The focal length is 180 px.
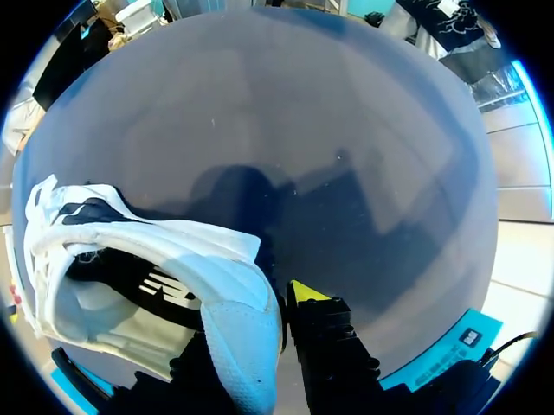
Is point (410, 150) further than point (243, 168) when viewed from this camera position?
Yes

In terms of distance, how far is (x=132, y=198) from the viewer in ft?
0.443

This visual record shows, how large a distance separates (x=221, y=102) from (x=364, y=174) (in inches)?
5.99

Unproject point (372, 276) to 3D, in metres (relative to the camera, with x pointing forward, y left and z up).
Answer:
(0.162, -0.100, -0.067)

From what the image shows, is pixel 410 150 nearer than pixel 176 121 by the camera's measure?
No

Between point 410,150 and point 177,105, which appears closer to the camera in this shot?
point 177,105

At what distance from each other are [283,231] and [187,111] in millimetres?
144

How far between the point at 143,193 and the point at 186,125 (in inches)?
2.91

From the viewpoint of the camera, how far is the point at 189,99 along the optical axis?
5.48 inches

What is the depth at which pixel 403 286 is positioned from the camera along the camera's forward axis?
0.169 m

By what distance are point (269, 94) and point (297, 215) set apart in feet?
0.383

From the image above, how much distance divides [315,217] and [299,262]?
0.041m

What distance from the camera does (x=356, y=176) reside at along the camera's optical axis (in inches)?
6.23

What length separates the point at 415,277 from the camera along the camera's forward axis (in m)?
0.171

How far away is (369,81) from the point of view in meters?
0.160

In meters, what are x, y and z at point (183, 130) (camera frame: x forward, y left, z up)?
(0.140, 0.083, 0.073)

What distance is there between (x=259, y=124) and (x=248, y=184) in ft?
0.179

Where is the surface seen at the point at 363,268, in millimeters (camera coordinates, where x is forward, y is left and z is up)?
(161, -87, -56)

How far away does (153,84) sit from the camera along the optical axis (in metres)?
0.133

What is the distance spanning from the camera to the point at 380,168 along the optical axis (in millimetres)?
161

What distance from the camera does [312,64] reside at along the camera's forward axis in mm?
152
